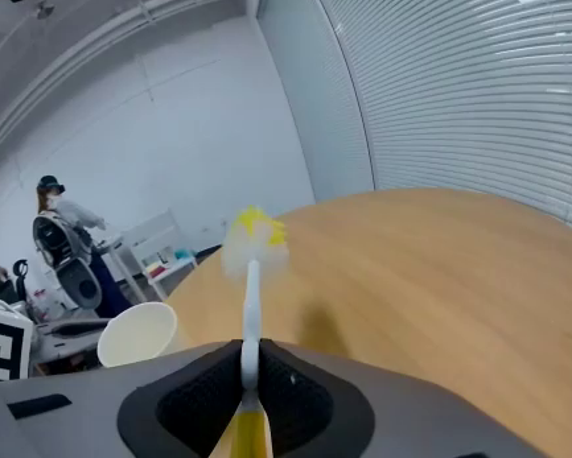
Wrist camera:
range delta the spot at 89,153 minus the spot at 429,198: 1.1 m
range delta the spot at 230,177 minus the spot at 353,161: 0.9 m
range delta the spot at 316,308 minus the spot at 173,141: -1.6 m
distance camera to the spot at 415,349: 0.2 m
